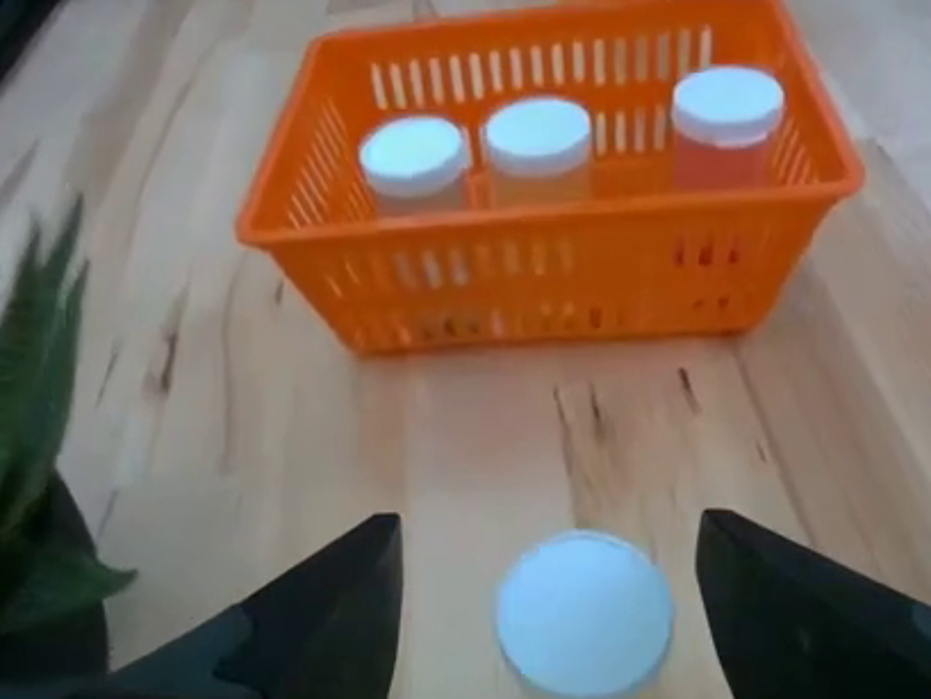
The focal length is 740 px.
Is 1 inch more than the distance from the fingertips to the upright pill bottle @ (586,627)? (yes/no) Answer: yes
